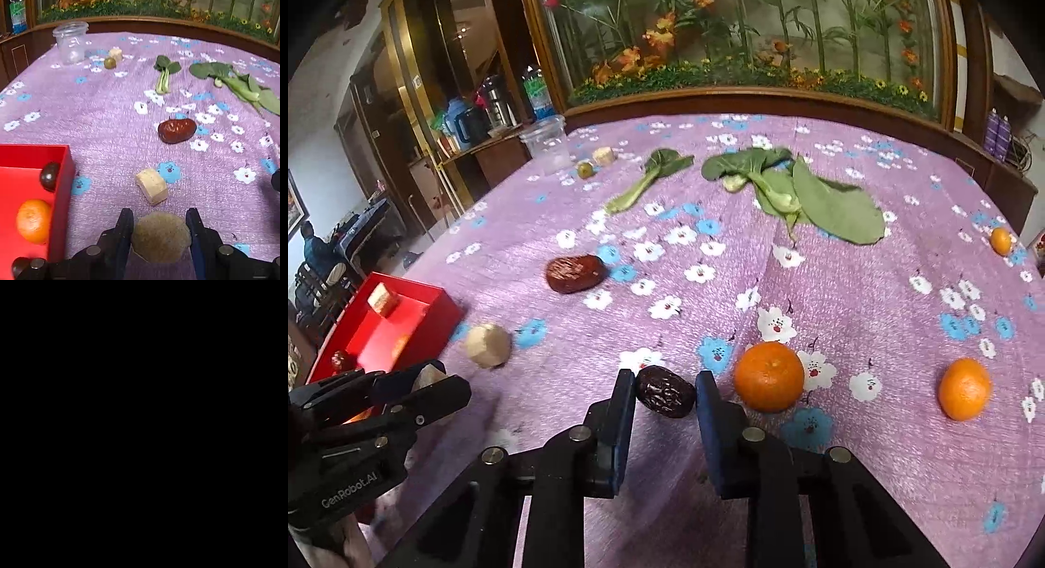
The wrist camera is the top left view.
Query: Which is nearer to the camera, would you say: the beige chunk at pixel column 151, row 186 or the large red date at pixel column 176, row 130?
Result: the beige chunk
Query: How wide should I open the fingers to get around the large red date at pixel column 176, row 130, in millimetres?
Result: 26 mm
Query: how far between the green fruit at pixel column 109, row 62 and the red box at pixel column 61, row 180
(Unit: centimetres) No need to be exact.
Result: 27 cm
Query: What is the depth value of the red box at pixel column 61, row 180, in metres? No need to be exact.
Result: 0.13 m
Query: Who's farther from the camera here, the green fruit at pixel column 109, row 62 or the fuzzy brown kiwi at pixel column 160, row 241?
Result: the green fruit
